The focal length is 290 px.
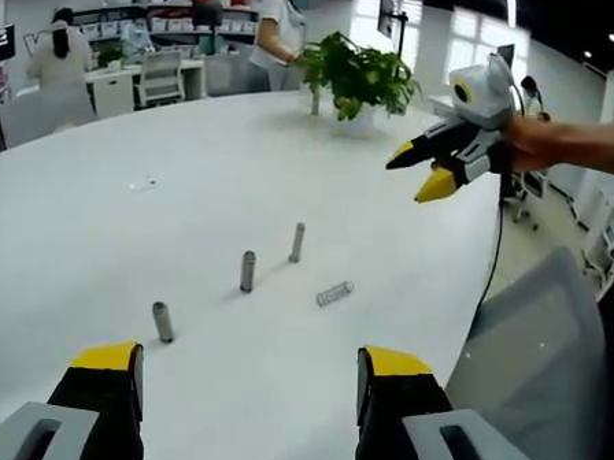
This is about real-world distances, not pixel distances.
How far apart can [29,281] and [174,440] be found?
0.957 feet

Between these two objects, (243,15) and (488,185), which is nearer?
(488,185)

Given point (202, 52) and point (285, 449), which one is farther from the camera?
point (202, 52)

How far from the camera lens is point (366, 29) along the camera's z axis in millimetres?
4842

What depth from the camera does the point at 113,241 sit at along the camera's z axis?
0.352 meters

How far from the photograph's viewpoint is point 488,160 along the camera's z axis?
269 millimetres

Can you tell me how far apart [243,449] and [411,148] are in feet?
1.217

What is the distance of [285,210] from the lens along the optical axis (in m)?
0.495

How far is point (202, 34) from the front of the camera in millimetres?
4472

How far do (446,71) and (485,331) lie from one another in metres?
5.740

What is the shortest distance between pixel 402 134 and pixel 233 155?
0.728 meters

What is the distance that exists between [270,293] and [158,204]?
0.263 m

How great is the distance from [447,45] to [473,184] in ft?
17.498

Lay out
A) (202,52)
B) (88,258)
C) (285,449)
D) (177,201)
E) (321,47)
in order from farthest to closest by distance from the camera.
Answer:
1. (202,52)
2. (321,47)
3. (177,201)
4. (88,258)
5. (285,449)

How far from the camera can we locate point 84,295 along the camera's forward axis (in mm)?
268

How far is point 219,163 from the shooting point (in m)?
0.604

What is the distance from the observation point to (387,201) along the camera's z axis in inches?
22.81

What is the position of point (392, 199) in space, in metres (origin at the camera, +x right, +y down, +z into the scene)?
(0.183, -0.063, 0.596)

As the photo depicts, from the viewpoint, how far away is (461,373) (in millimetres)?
300

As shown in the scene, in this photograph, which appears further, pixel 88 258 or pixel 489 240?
pixel 489 240

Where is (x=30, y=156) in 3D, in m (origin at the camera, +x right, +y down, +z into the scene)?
(-0.769, -0.204, 0.519)

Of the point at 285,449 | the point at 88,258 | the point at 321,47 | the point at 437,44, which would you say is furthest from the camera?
the point at 437,44

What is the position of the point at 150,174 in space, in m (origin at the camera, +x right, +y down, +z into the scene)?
(-0.320, -0.114, 0.525)
